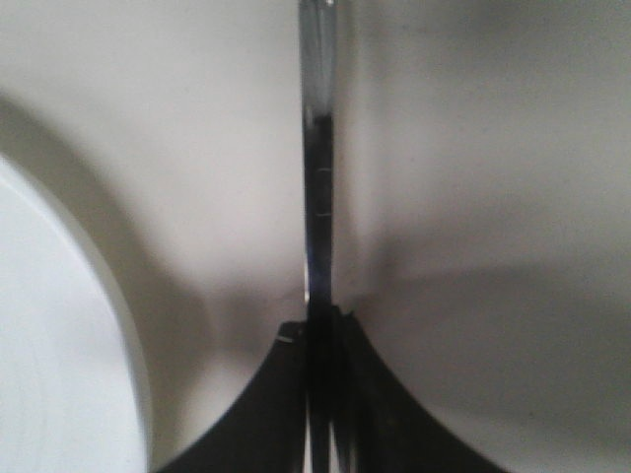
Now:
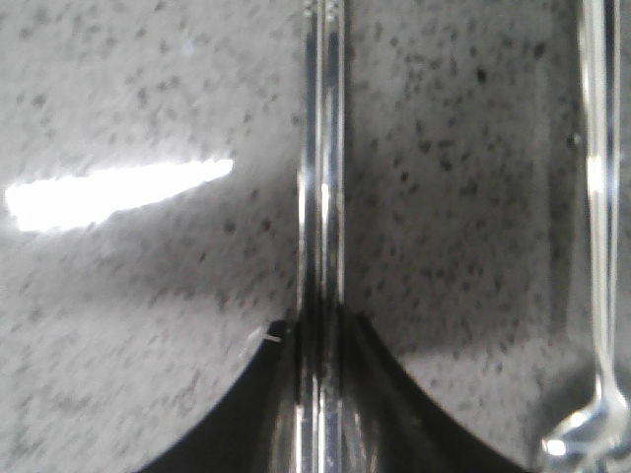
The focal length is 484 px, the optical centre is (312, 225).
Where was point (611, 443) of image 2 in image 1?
out of view
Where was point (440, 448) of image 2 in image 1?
on the gripper
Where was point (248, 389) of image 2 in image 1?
on the gripper
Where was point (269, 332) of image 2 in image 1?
on the gripper
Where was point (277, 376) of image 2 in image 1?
on the gripper
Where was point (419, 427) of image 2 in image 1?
on the gripper
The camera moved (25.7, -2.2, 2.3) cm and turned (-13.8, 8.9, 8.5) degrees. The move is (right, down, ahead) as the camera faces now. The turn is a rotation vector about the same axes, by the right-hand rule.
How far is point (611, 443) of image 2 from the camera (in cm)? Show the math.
Same point in image 1: out of view, so can't triangulate
Estimated depth ≈ 14.2 cm
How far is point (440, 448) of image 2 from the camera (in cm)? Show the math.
Same point in image 1: it moves with the camera, so can't triangulate
Estimated depth ≈ 6.5 cm
